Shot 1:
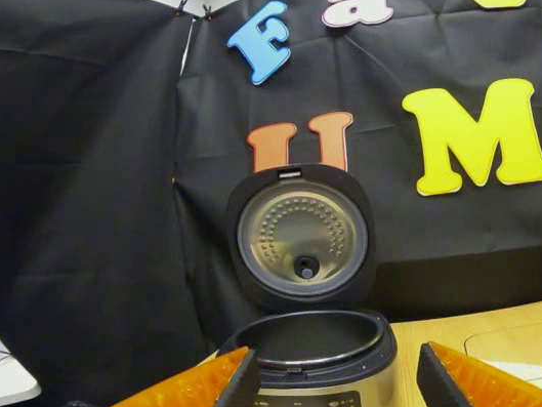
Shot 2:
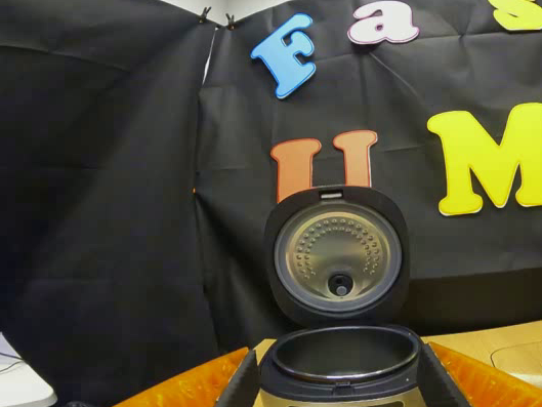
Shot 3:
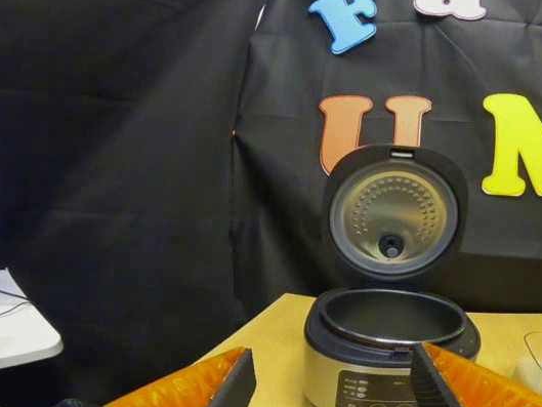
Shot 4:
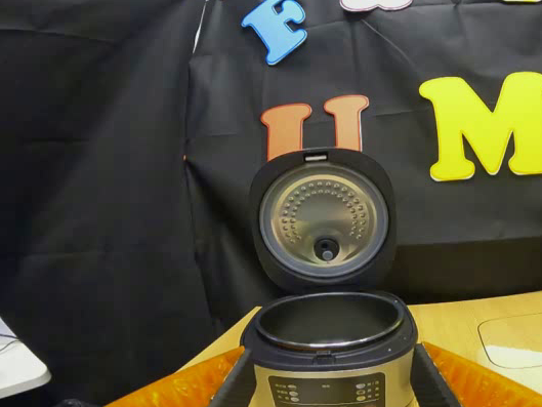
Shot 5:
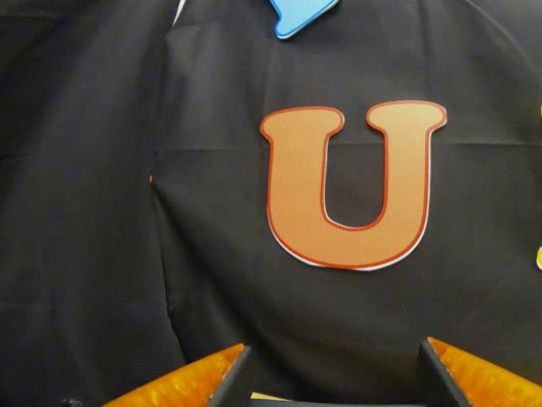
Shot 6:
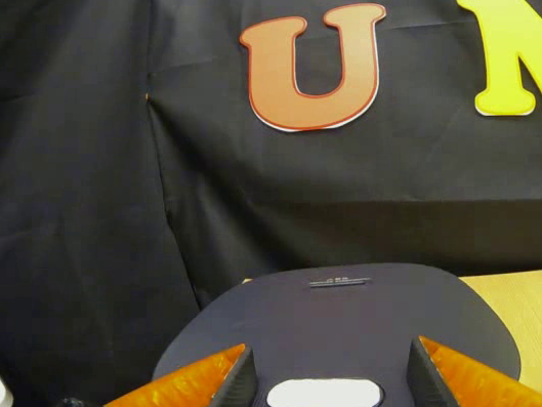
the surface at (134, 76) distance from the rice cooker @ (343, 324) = 0.821 meters
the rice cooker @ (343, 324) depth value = 0.190 meters
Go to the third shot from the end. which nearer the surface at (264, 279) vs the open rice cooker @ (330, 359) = The open rice cooker @ (330, 359)
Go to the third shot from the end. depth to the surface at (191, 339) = 0.936 meters
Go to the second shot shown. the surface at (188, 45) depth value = 1.124 meters
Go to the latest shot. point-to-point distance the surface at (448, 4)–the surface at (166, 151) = 0.713 meters
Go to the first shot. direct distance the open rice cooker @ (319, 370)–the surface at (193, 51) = 1.288 meters
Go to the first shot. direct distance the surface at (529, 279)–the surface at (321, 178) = 0.584 meters
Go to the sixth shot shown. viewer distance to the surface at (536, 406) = 0.057 meters
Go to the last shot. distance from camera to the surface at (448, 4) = 0.415 meters
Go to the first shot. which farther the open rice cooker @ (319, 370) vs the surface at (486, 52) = The surface at (486, 52)
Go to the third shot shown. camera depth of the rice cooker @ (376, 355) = 0.264 meters
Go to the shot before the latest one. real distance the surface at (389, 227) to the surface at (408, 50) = 0.328 meters
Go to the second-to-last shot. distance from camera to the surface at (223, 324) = 0.669 meters
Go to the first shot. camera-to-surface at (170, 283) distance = 0.947 meters
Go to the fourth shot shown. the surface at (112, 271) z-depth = 0.829 meters
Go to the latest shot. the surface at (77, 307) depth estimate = 0.646 meters
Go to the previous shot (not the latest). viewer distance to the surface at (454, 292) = 0.390 meters
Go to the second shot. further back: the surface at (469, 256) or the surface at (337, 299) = The surface at (469, 256)
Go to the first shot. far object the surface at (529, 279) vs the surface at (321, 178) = The surface at (529, 279)
